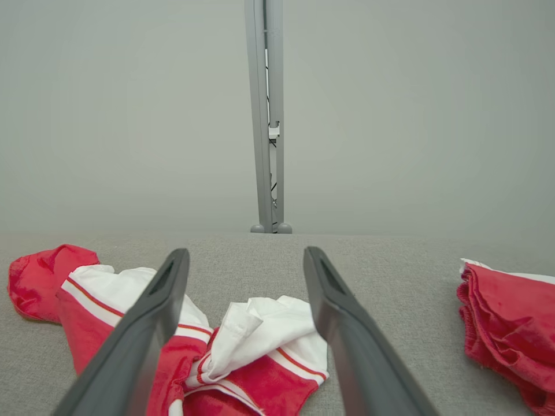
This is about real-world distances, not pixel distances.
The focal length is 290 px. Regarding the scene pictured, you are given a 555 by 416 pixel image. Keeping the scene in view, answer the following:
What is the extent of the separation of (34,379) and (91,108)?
66.8cm

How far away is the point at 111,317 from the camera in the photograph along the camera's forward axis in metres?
0.219

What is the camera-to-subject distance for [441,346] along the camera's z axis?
25.6 cm

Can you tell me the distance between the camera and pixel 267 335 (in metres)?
0.216

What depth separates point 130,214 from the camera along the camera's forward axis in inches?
31.09

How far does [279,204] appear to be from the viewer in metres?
0.758

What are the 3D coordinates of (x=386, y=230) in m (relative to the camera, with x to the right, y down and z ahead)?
(0.271, 0.057, 0.754)

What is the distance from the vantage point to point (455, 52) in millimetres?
601

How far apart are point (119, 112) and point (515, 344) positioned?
805 mm

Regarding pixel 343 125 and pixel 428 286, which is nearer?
pixel 428 286

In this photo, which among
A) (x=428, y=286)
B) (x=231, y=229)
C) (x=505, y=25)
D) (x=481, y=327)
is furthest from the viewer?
(x=231, y=229)

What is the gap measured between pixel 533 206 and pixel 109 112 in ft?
3.358

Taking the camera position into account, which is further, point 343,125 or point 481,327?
point 343,125

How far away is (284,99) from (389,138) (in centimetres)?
24.7

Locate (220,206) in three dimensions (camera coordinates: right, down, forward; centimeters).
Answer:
(-15.5, -0.4, 76.3)

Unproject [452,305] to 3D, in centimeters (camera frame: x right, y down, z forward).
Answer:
(17.9, 10.1, 30.6)

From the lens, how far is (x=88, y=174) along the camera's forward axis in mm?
749

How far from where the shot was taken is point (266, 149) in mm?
702

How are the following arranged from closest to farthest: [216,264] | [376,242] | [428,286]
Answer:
[428,286] → [216,264] → [376,242]

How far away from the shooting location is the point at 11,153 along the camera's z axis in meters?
0.738

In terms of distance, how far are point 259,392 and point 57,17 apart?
84.7cm

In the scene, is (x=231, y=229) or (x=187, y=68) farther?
(x=231, y=229)

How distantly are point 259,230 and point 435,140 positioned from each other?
1.480ft
